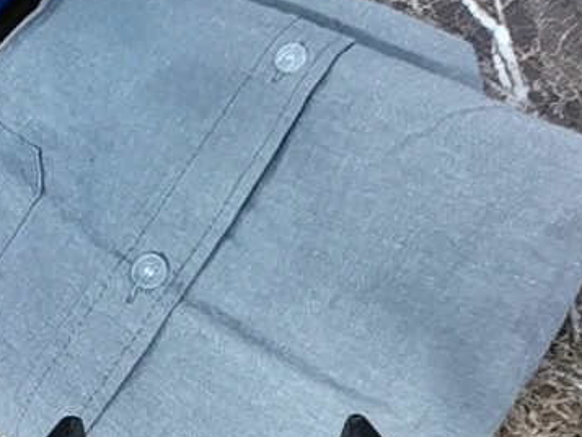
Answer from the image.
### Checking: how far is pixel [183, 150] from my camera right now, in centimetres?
19.1 cm.

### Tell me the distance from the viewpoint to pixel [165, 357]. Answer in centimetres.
17.2 cm.

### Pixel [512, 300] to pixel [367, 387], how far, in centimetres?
5.1 cm.

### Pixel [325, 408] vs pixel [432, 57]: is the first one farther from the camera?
No.

